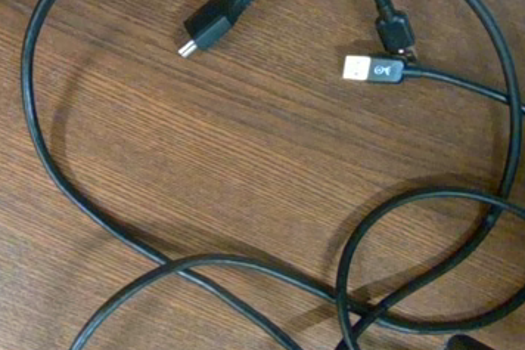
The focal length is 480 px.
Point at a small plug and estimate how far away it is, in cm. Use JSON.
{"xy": [214, 18], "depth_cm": 23.8}
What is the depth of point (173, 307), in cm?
24.9
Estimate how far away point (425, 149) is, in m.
0.260
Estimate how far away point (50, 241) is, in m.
0.248
